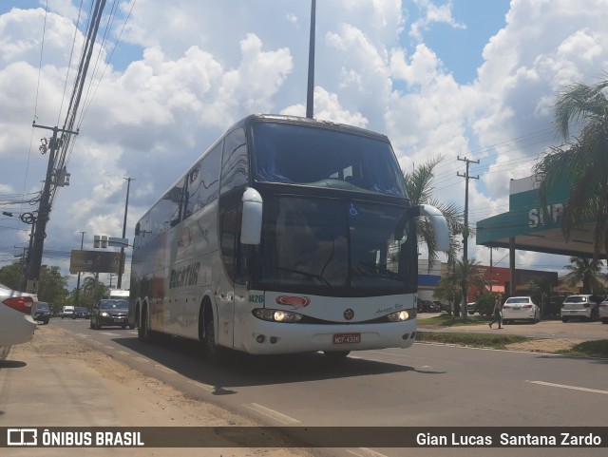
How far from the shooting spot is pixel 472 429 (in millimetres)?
6051

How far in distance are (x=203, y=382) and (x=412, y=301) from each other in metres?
3.73

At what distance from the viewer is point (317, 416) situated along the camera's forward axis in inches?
272

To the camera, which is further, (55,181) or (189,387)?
(55,181)

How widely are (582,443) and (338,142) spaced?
20.7 feet

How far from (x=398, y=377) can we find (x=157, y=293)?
9.31 metres

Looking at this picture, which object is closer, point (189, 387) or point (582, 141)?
point (189, 387)

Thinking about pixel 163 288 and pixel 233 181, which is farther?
pixel 163 288

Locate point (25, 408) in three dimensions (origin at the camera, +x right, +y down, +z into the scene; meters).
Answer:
(-3.19, 2.06, 6.93)

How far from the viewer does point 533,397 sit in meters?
7.73

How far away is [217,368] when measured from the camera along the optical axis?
1167cm

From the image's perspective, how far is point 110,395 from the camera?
8039mm

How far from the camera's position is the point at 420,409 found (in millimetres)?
7062

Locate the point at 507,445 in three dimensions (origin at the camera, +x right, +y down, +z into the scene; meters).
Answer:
(1.86, 1.98, 5.53)

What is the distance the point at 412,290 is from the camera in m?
10.2

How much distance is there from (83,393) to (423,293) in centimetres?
6397

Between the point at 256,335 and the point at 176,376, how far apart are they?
2.40 metres

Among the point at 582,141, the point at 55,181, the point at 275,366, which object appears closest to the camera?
the point at 275,366

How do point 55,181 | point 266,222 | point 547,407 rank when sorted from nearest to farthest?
point 547,407, point 266,222, point 55,181

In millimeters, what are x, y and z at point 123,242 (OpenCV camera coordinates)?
(-17157, 1358, 57719)

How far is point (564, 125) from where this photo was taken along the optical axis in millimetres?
15297

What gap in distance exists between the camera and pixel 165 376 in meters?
10.8

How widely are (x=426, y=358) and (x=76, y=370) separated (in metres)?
7.04
